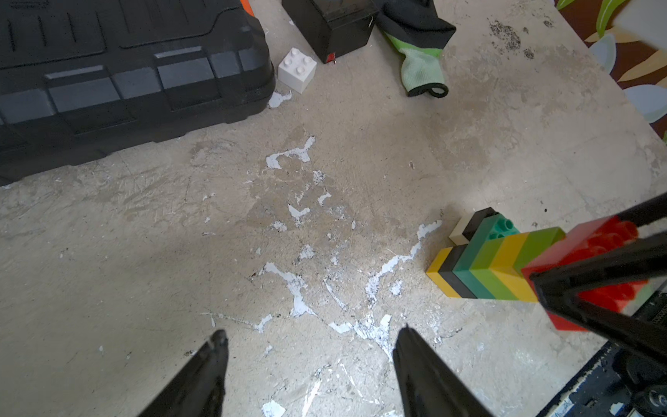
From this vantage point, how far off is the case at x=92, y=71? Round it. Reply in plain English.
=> The case at x=92, y=71 appears at a camera distance of 6 inches.
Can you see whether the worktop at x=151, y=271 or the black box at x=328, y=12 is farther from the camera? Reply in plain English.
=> Of the worktop at x=151, y=271 and the black box at x=328, y=12, the one sitting further away is the black box.
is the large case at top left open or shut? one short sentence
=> It looks shut.
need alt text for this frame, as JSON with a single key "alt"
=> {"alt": "Wrist camera view of a worn grey surface with a row of colourful toy bricks at right, a black case at top left and a lone white brick near it"}
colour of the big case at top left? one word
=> Black
